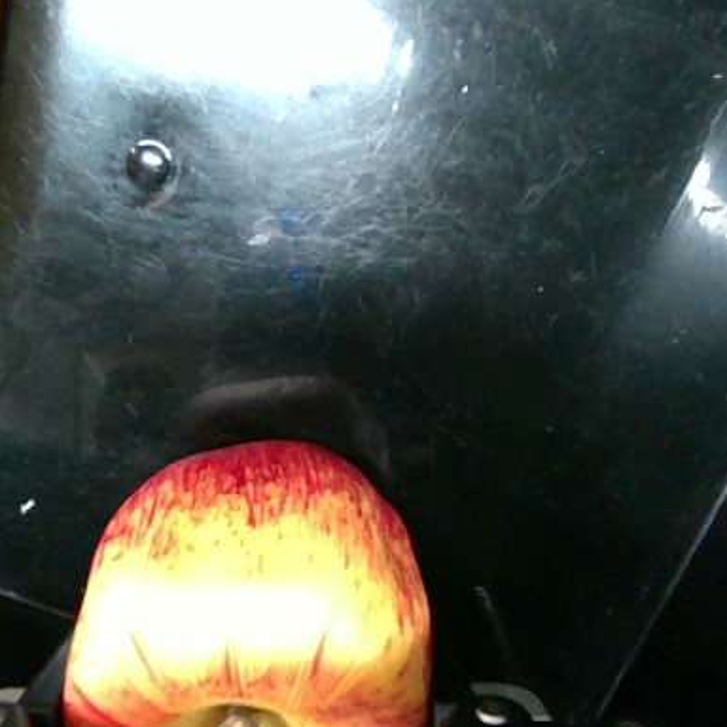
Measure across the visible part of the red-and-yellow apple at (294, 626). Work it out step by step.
Real span ≈ 6.0 cm
Edges: (76, 626), (430, 626)
Span in pixels = 430 - 76 = 354 px
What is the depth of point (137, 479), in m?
0.174
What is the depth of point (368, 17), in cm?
14.9
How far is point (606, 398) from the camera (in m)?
0.170
